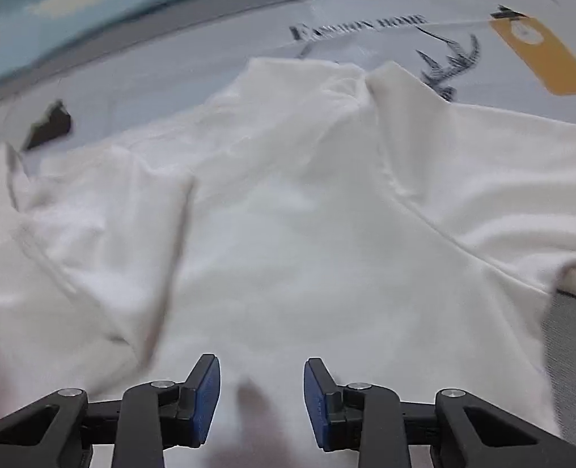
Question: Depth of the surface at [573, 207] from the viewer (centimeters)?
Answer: 20.0 cm.

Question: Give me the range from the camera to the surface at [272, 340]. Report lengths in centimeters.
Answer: 19.0 cm.

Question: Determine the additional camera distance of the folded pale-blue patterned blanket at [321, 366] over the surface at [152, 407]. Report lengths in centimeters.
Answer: I can't tell, because I don't see any folded pale-blue patterned blanket.

